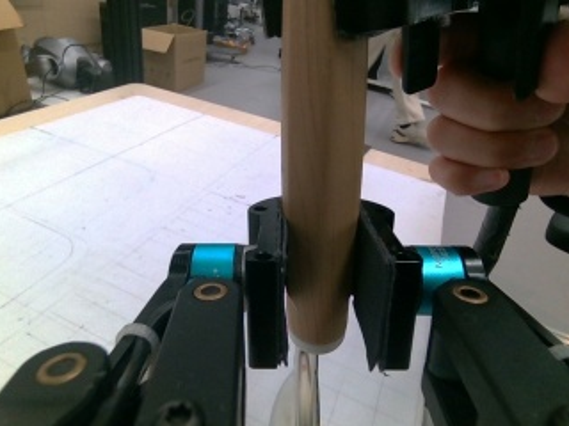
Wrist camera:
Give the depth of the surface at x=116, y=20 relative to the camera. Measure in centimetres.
125.5 cm
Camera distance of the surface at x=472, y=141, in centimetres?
14.9 cm
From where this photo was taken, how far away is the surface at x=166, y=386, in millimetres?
50 mm
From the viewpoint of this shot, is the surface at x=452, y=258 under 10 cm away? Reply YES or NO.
YES
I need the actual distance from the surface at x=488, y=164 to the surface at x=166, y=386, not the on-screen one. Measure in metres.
0.144 m
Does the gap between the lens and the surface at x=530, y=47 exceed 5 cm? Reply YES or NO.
YES
